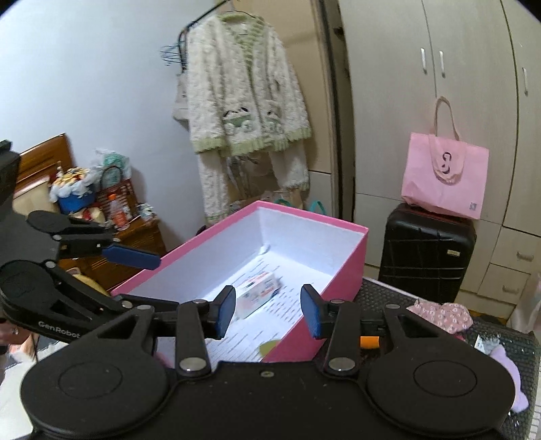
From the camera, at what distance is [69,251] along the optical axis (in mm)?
163

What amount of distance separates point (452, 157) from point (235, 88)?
853 mm

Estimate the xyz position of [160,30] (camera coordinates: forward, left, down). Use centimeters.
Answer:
(105.1, 64.3, -124.1)

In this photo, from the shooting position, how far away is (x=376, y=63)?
0.738m

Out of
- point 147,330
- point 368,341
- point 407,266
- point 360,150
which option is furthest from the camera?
point 360,150

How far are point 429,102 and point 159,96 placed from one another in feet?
4.568

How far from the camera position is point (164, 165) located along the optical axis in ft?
4.652

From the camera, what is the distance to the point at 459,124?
65.1cm

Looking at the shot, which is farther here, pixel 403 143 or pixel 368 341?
pixel 403 143

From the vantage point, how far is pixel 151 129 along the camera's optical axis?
1.285m

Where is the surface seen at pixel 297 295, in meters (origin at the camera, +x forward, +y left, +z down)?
(0.384, -0.048, 0.093)

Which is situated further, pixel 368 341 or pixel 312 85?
pixel 312 85

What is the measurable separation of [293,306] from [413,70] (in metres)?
0.922

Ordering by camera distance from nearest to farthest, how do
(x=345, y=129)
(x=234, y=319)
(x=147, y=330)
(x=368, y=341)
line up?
(x=147, y=330) < (x=368, y=341) < (x=234, y=319) < (x=345, y=129)

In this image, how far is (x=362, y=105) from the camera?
0.868 meters

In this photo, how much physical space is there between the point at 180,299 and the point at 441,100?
1009 mm

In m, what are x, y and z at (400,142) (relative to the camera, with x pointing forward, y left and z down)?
(0.846, -0.528, -0.367)

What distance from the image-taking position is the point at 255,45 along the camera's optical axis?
2.821ft

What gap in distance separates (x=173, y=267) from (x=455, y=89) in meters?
1.023

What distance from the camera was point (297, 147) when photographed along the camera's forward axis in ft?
4.003

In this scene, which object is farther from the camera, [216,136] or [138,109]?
[138,109]

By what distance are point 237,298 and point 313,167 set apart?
3.584 feet

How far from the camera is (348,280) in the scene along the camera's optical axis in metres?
0.303
